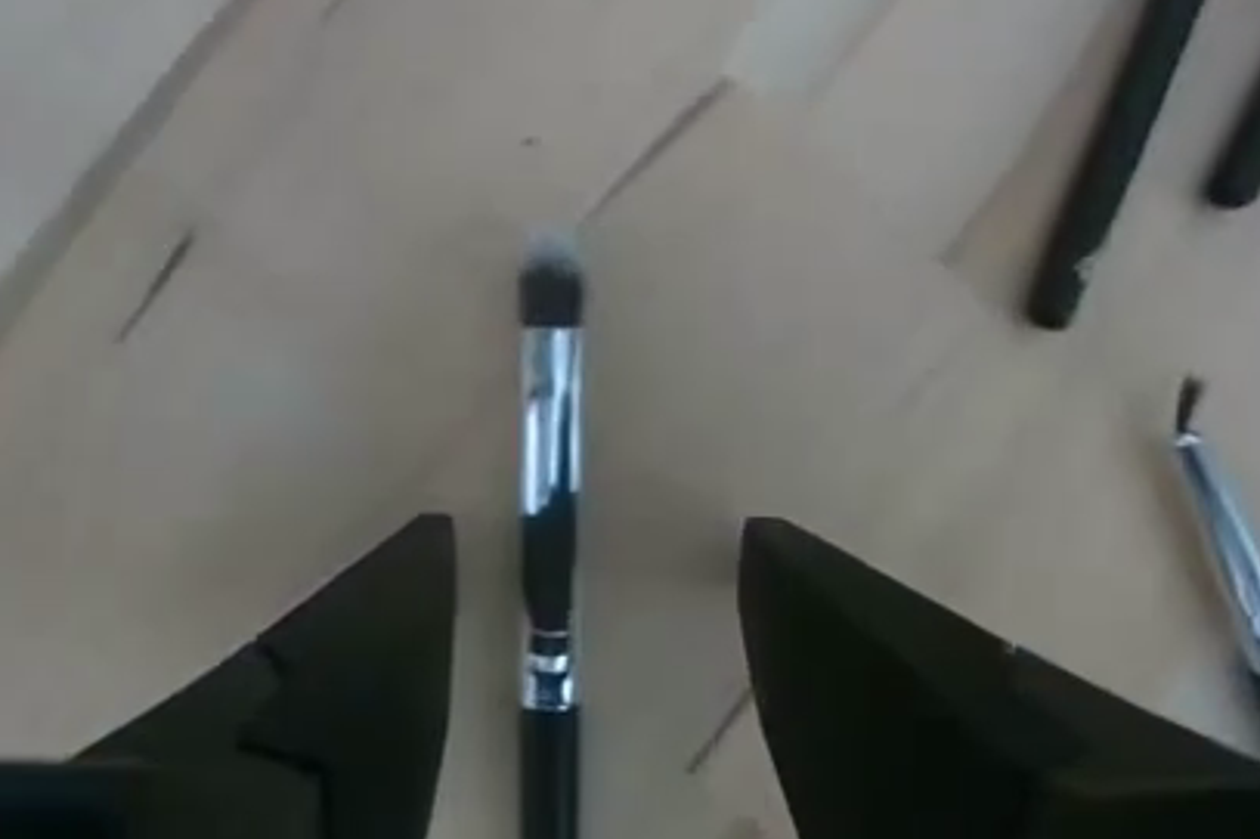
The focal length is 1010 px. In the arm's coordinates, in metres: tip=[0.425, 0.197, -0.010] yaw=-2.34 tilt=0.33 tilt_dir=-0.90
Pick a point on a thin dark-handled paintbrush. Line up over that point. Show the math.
Thin dark-handled paintbrush: at (549, 487)
Going straight down, the gripper lands at: (615, 565)
Gap right in the picture: about -0.008 m
Gap up in the picture: about 0.009 m
Picture right, in the arm's axes = (cos(yaw), sin(yaw)) = (cos(-2.34), sin(-2.34)) = (-0.696, -0.718)
Picture up, in the arm's axes = (-sin(yaw), cos(yaw)) = (0.718, -0.696)
Move = gap right * picture right + gap up * picture up = -0.008 * (-0.696, -0.718) + 0.009 * (0.718, -0.696) = (0.012, -0.001) m
Goal = tip + move = (0.425, 0.197) + (0.012, -0.001) = (0.437, 0.196) m
Length of the move = sqrt(0.012^2 + (-0.001)^2) = 0.012 m
Already lined up (within 0.02 m)? 0.012 < 0.02, so yes
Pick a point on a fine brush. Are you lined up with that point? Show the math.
Fine brush: at (1246, 602)
Going straight down, the gripper lands at: (615, 565)
Gap right in the picture: about 0.072 m
Gap up in the picture: about -0.005 m
Picture right, in the arm's axes = (cos(yaw), sin(yaw)) = (cos(-2.34), sin(-2.34)) = (-0.696, -0.718)
Picture up, in the arm's axes = (-sin(yaw), cos(yaw)) = (0.718, -0.696)
Move = gap right * picture right + gap up * picture up = 0.072 * (-0.696, -0.718) + (-0.005) * (0.718, -0.696) = (-0.054, -0.048) m
Goal = tip + move = (0.425, 0.197) + (-0.054, -0.048) = (0.371, 0.149) m
Length of the move = sqrt((-0.054)^2 + (-0.048)^2) = 0.072 m
Lined up (within 0.02 m)? 0.072 >= 0.02, so no
